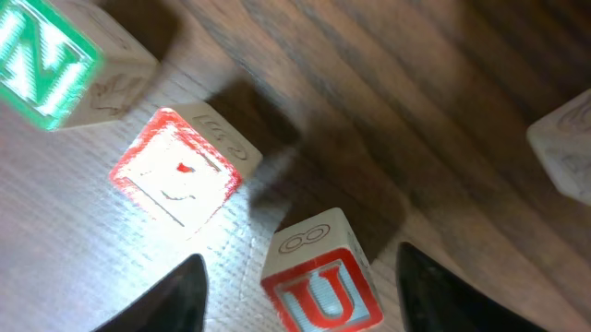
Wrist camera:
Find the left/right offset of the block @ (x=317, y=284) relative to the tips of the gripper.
Right: 0.008 meters
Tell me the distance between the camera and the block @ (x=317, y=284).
0.089 meters
